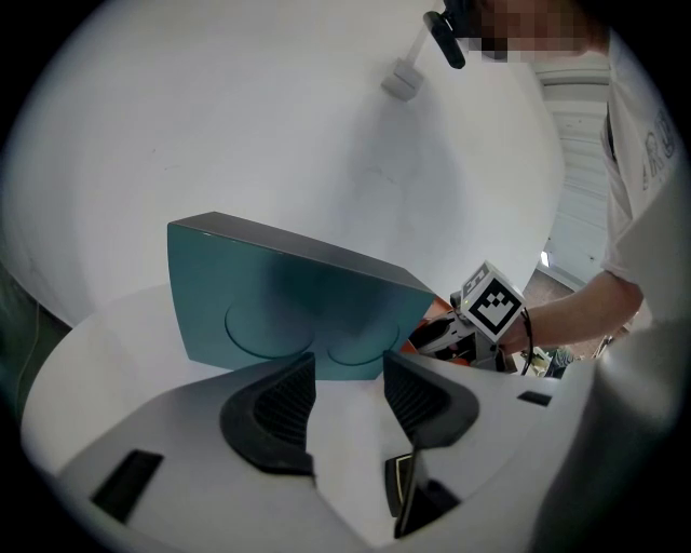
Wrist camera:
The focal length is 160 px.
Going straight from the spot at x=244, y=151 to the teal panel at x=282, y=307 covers 37 cm.
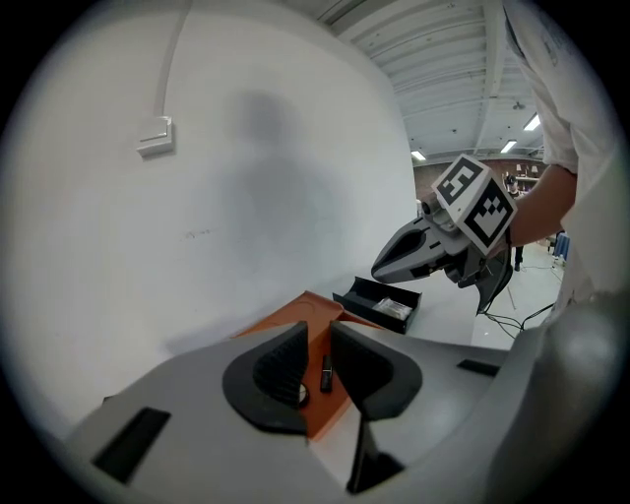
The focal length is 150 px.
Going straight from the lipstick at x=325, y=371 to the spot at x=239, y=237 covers 38 cm.
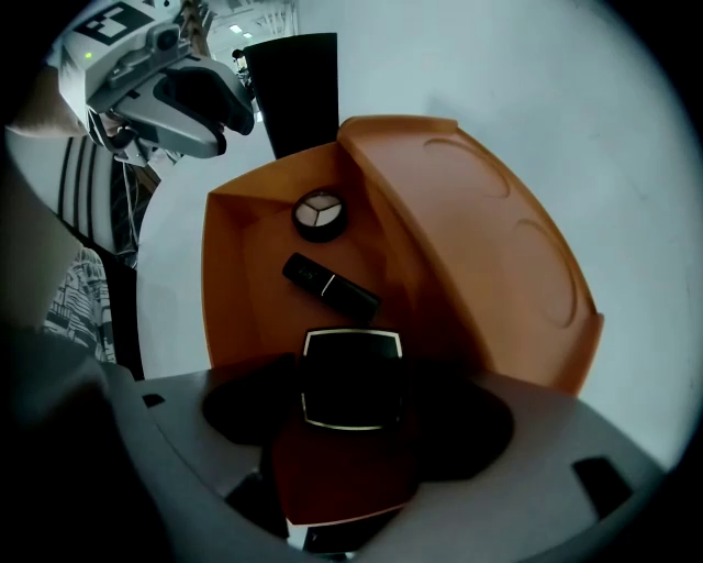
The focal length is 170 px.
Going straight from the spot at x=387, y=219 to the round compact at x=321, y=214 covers 6 cm.
